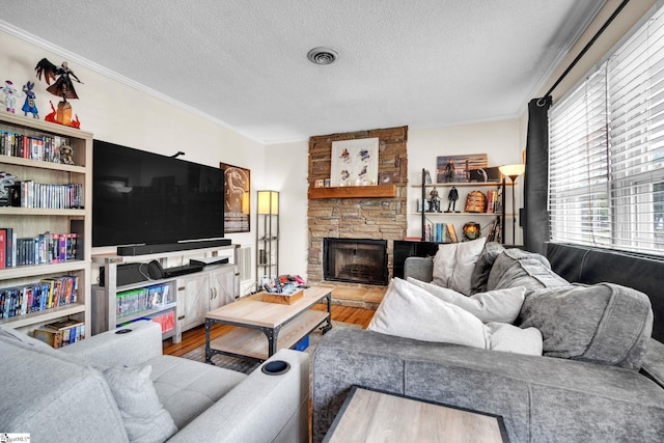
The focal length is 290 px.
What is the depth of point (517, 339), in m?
0.933
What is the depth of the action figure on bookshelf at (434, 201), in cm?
385.5
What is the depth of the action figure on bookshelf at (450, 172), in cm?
381.8
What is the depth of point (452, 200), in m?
3.792
